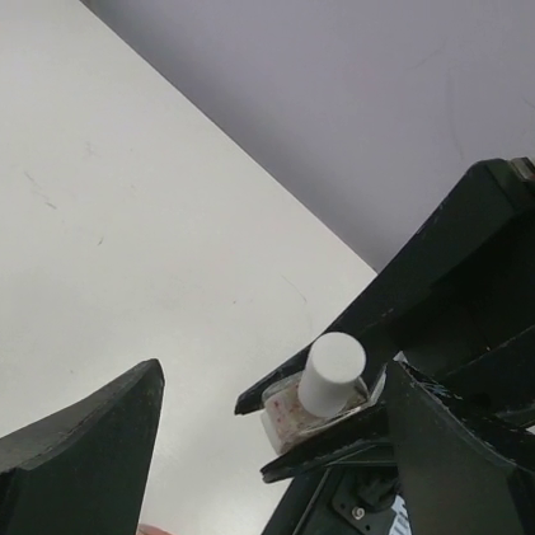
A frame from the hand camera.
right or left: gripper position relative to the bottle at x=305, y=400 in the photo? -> left
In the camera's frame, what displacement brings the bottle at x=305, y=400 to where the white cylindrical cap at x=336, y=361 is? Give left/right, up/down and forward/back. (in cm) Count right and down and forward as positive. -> [0.8, -1.5, -2.0]
